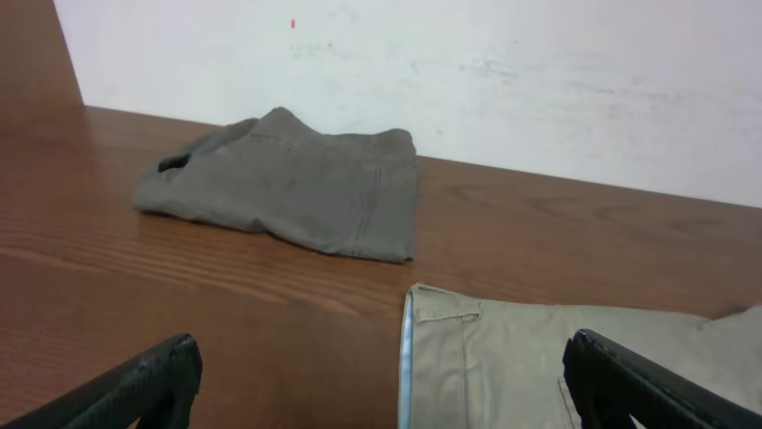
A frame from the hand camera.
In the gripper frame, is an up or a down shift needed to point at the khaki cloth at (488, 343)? You'd move down.
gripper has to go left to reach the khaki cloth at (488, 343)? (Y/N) N
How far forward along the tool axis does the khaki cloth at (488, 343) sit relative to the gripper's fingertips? Around 165 millimetres to go.
